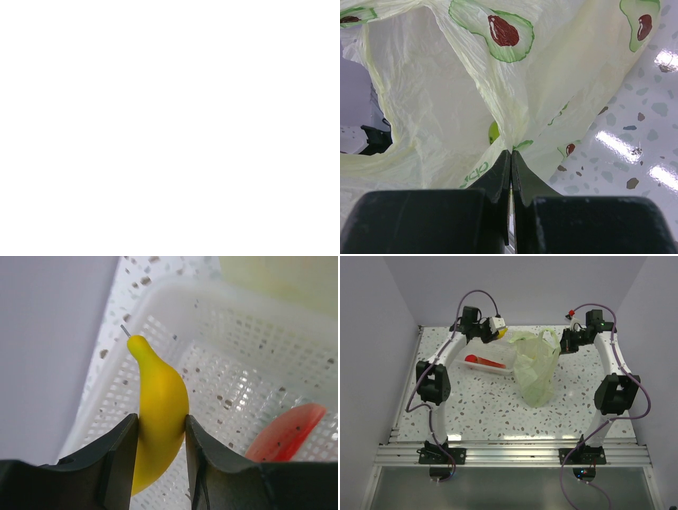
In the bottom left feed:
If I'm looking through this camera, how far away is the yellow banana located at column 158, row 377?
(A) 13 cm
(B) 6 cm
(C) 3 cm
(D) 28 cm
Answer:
A
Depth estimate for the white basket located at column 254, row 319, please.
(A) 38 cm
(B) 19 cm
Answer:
B
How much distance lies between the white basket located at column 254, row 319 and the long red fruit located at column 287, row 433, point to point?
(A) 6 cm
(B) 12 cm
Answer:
B
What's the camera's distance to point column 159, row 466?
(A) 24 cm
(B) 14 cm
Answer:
B
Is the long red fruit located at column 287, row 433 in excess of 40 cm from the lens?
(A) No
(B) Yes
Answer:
A
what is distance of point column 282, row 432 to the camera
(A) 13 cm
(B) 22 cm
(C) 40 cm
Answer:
B
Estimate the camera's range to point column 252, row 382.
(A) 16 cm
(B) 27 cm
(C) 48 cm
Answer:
B
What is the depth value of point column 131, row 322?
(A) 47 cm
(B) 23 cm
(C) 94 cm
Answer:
B
